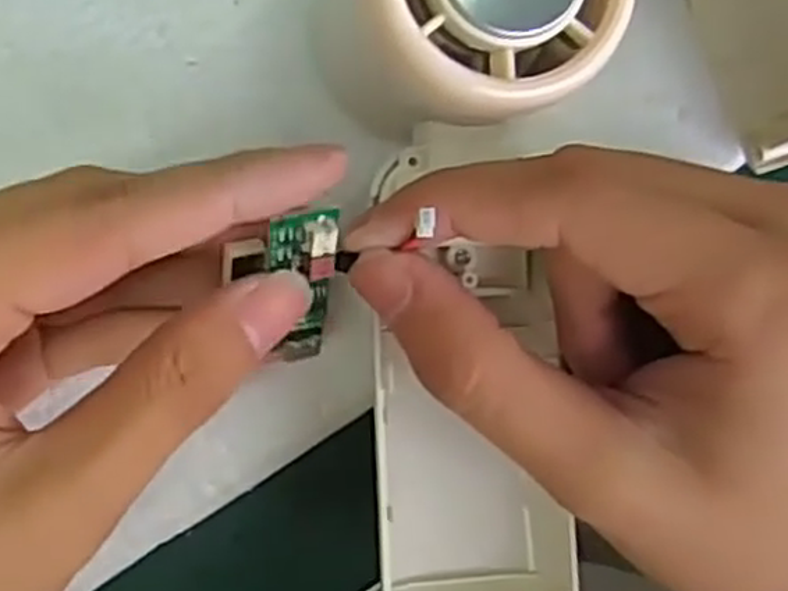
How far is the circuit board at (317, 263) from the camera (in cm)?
20.5
